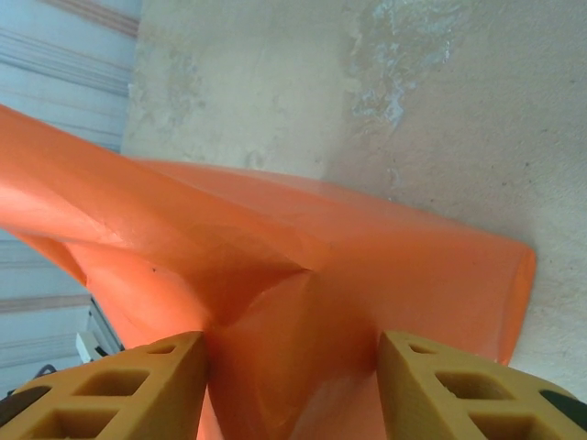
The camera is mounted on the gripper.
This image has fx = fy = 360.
[INFO] depth of the point at (557, 111): 16.6cm
[INFO] the point at (331, 262) observed depth: 8.3cm
[INFO] camera depth of the point at (524, 162): 17.5cm
